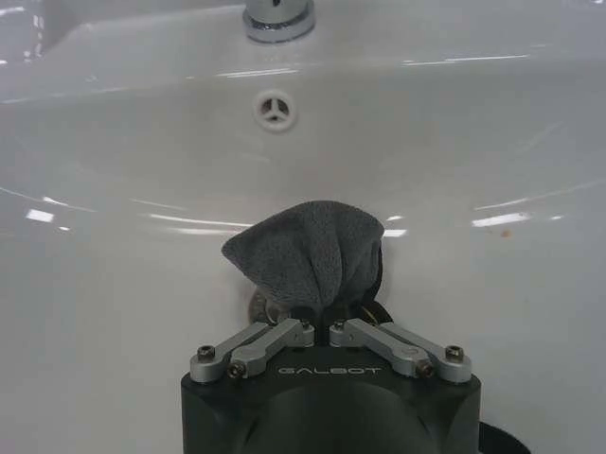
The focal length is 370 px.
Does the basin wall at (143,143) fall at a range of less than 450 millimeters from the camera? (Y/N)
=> Y
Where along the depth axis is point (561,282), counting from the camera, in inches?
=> approximately 8.4 inches
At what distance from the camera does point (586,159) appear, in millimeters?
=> approximately 214 millimeters
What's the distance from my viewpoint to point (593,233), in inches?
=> approximately 8.6 inches
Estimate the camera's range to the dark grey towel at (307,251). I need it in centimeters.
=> approximately 18.1 centimeters
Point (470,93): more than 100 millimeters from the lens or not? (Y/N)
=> Y
